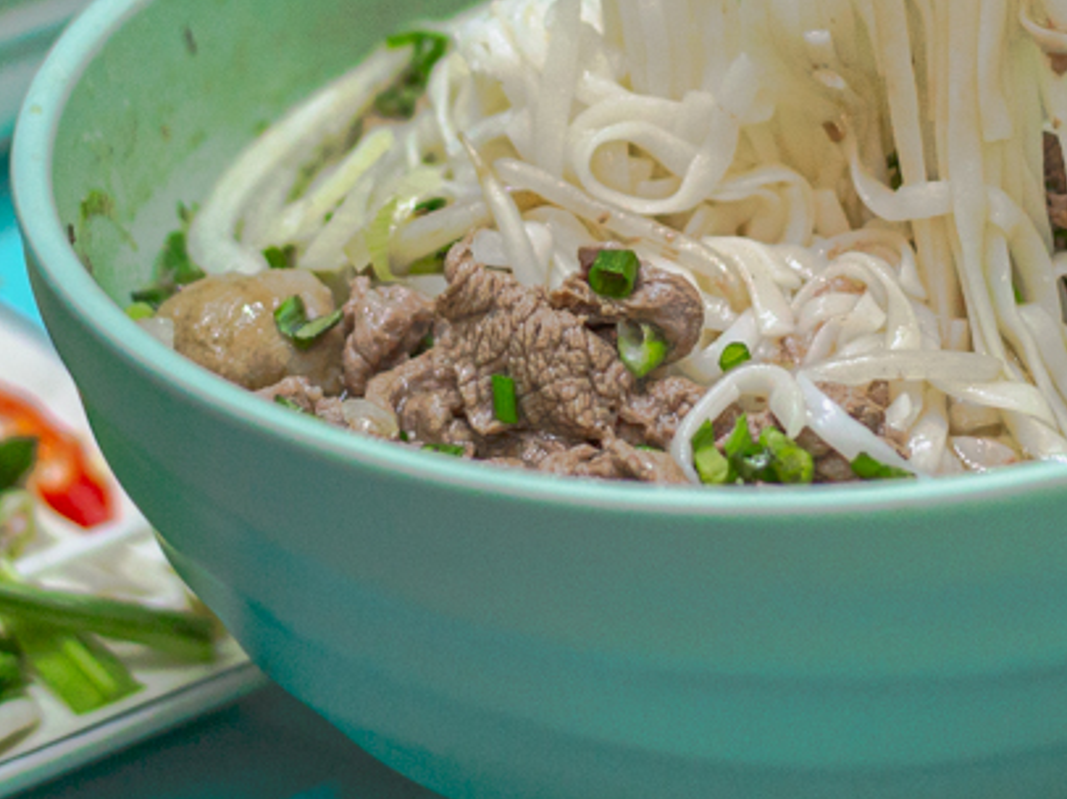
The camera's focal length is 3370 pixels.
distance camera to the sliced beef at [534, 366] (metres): 0.451
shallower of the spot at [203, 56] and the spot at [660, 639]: spot at [660, 639]
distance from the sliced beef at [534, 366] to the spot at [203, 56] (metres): 0.080
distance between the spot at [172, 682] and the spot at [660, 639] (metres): 0.110
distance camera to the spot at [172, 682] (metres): 0.481
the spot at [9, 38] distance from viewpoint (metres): 0.612
